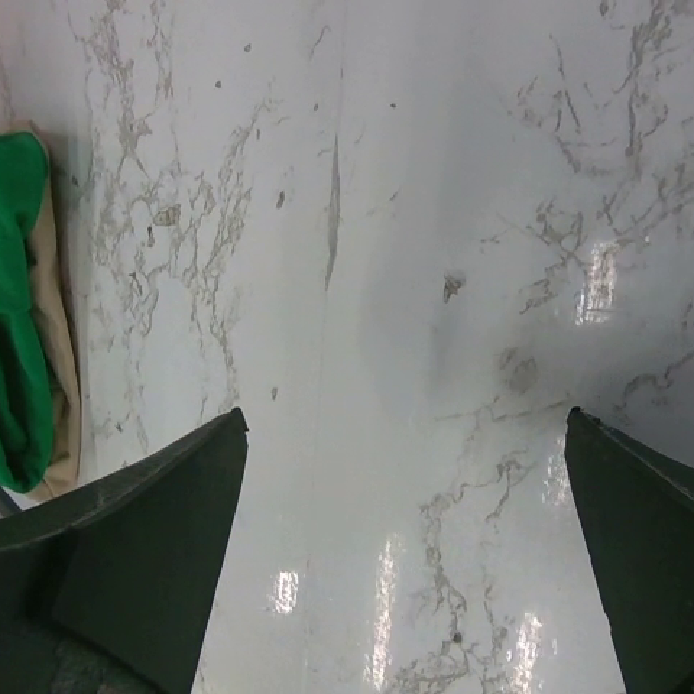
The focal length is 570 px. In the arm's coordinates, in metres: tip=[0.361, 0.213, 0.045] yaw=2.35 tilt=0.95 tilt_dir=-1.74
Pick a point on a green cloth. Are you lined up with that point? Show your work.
Green cloth: at (2, 391)
Going straight down, the gripper lands at: (470, 404)
Gap right in the image ~ -0.306 m
Gap up in the image ~ -0.031 m (as if seen from straight overhead; perspective puts the point's pixel above the landing spot)
Image right, in the arm's axes = (cos(yaw), sin(yaw)) = (cos(2.35), sin(2.35)) = (-0.703, 0.711)
Image up, in the arm's axes = (-sin(yaw), cos(yaw)) = (-0.711, -0.703)
Move = gap right * image right + gap up * image up = -0.306 * (-0.703, 0.711) + (-0.031) * (-0.711, -0.703) = (0.237, -0.196) m
Target = tip + move = (0.361, 0.213) + (0.237, -0.196) = (0.598, 0.017) m
Length of the move = sqrt(0.237**2 + (-0.196)**2) = 0.308 m
Lined up (within 0.02 m)? 0.308 >= 0.02, so no
